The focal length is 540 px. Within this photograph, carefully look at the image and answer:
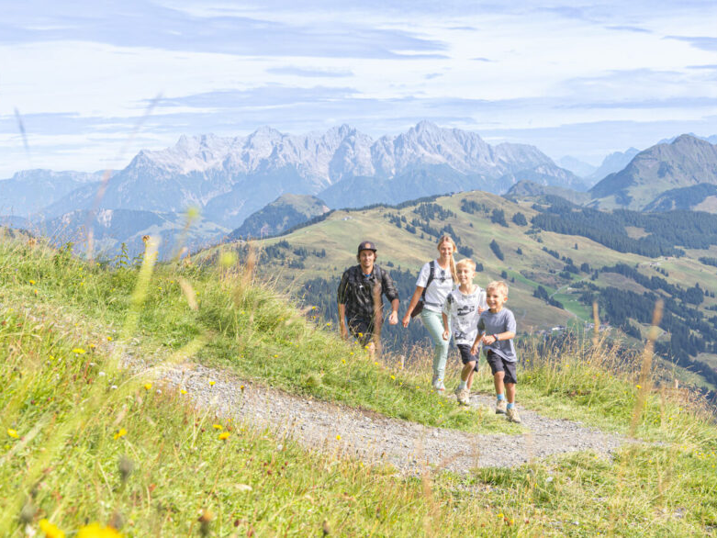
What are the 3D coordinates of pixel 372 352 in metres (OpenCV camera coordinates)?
(0.26, 1.57, 10.22)

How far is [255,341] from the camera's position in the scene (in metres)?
9.28

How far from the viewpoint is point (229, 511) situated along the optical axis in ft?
10.4

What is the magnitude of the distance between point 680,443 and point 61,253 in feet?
37.0

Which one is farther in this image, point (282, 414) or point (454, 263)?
point (454, 263)

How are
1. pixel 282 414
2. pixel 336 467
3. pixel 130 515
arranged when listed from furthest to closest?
pixel 282 414 > pixel 336 467 > pixel 130 515

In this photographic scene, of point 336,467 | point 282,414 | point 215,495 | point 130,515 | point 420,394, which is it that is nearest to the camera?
point 130,515

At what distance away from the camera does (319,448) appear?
569cm

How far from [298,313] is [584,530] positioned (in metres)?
6.56

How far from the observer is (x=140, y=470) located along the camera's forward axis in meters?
2.99

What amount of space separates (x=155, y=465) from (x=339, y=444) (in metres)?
3.35

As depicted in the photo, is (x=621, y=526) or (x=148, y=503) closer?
(x=148, y=503)

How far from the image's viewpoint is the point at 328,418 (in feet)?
25.2

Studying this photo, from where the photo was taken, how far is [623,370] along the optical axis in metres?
13.1

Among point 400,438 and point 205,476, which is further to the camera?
point 400,438

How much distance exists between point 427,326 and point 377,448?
399 centimetres

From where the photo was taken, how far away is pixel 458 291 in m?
10.2

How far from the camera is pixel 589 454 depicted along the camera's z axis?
7806 mm

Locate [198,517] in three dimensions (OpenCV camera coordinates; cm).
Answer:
(-82, 128, 277)

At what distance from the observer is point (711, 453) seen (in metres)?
9.18

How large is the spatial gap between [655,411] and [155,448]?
431 inches

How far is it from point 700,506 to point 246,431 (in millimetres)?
5649

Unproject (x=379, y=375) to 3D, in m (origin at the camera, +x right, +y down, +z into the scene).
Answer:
(0.38, 1.92, 9.79)
